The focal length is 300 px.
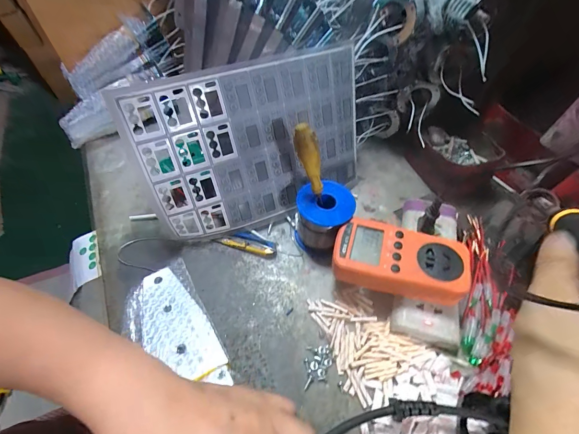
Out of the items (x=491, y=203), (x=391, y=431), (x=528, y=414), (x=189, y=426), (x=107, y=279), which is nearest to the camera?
(x=528, y=414)

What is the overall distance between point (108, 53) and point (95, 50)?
0.03 m

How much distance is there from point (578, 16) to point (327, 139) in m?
0.40

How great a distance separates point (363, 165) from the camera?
46.6cm

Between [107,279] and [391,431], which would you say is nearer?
[391,431]

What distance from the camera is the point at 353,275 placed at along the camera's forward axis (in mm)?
297

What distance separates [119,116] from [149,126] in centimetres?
2.6

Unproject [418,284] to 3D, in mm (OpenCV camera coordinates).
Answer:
(121, 64, 279)

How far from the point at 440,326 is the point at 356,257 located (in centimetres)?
10.1

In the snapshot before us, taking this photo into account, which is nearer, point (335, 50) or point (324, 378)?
point (324, 378)

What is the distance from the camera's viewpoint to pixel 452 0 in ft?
1.14

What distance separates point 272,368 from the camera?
11.26 inches

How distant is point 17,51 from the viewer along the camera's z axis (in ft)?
5.33

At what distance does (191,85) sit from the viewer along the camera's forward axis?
0.29 metres

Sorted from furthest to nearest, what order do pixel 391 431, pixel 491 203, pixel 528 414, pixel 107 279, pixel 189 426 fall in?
1. pixel 491 203
2. pixel 107 279
3. pixel 391 431
4. pixel 189 426
5. pixel 528 414

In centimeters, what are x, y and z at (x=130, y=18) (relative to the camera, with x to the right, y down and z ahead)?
(-25.7, -32.0, 48.0)

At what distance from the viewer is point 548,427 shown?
0.468 ft

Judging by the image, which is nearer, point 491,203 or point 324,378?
point 324,378

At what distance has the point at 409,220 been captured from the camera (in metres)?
0.37

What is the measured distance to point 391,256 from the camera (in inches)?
11.61

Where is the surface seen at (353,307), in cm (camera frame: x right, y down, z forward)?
(6.9, 9.7, 32.1)

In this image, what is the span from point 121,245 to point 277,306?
20.5 centimetres

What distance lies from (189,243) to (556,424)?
34.6cm
